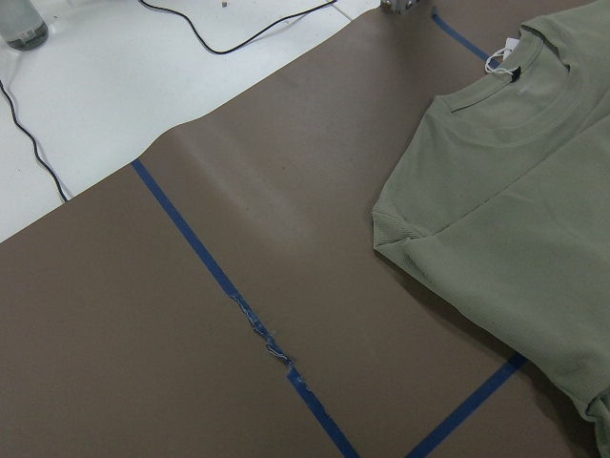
<question>point (x=395, y=342) vs point (x=507, y=72), which is further away</question>
<answer>point (x=507, y=72)</answer>
<question>depth from camera for point (x=490, y=94)
Report lengths in mm.</question>
<answer>about 498 millimetres</answer>
<question>Guess how far point (x=582, y=237) is from the lens. Report lengths in mm.</question>
<answer>about 417 millimetres</answer>
<question>the camera and point (x=206, y=231) less than 200 millimetres apart?</question>
<answer>no</answer>
<question>camera to point (x=539, y=290) distance pls
Report lengths in mm.</question>
<answer>about 398 millimetres</answer>
